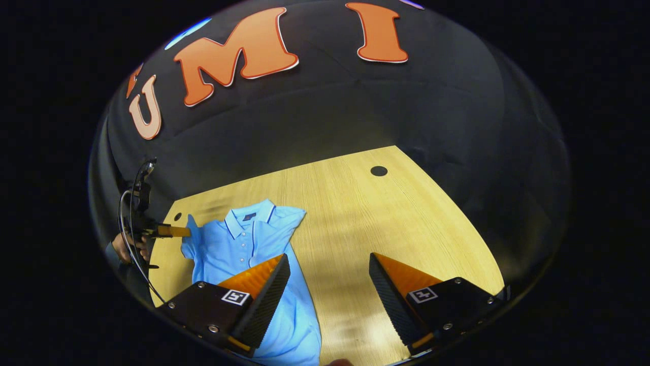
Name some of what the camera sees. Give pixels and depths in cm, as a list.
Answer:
- shirt (244,249): 33.0 cm

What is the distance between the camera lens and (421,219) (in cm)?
31.6

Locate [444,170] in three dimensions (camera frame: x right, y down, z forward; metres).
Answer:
(0.491, -0.078, 0.545)

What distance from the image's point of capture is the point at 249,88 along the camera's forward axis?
32.5cm

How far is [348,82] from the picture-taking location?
0.358 metres

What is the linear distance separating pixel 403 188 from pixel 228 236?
19.48 inches

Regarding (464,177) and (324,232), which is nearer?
(324,232)

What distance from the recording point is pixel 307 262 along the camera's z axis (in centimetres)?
29.4

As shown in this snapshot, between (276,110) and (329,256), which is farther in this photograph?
(276,110)

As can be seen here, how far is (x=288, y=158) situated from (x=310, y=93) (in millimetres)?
263

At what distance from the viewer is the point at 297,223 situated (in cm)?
36.6

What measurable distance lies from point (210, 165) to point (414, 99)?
0.761m

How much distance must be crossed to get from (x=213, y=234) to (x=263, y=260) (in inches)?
7.82

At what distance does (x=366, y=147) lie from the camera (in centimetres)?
56.4

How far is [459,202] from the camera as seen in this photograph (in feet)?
1.906

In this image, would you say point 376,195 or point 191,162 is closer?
point 376,195

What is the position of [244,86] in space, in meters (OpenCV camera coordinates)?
(-0.222, -0.308, 0.317)

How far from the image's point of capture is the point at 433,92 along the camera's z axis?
14.65 inches
